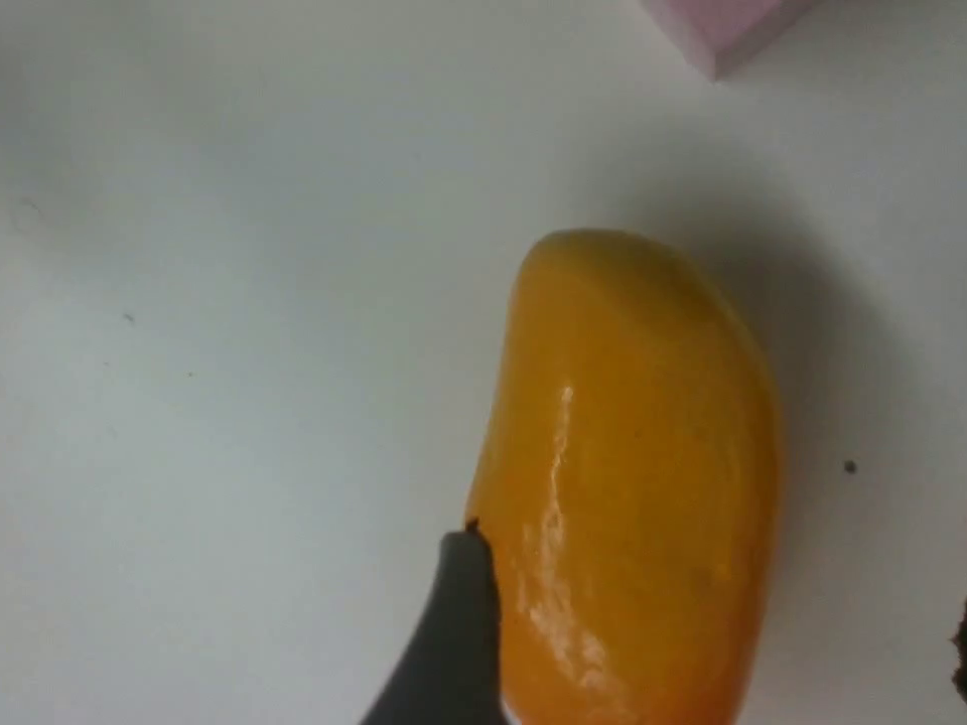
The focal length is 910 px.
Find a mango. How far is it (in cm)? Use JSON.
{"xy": [629, 472], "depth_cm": 16.9}
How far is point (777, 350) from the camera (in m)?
0.229
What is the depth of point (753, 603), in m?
0.174
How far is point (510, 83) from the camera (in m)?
0.247
